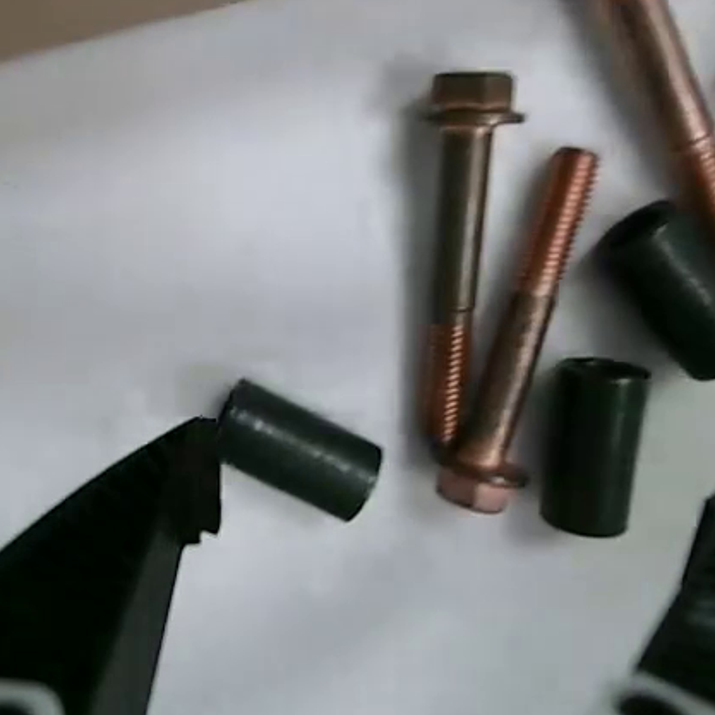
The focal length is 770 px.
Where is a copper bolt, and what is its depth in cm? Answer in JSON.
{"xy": [480, 479], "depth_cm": 16.0}
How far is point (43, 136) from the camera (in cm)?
16.4
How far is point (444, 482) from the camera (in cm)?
16.4
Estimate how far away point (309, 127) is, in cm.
16.3
